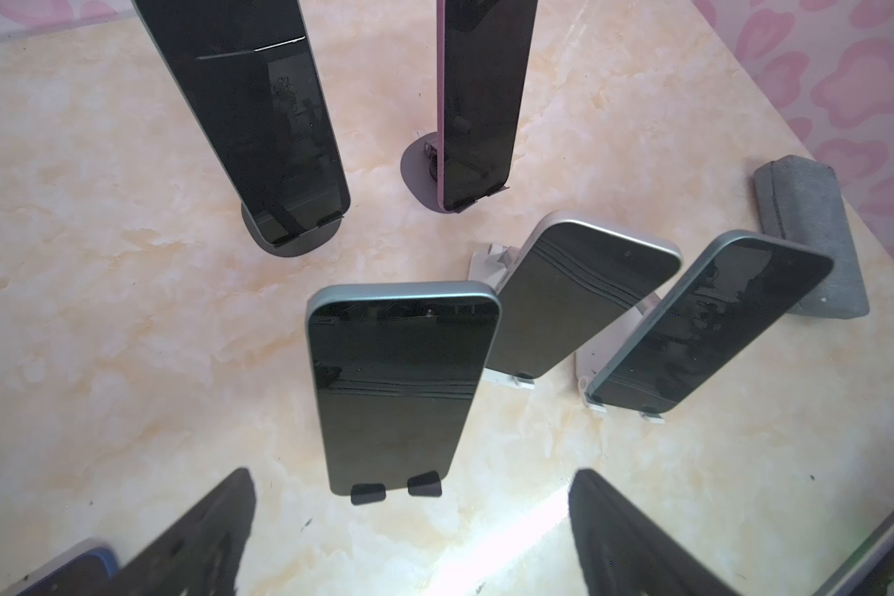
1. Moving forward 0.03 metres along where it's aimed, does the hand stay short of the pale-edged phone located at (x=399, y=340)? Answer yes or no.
yes
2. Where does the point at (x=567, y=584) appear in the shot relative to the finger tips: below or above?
below
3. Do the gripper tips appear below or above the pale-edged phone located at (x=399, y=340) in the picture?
below
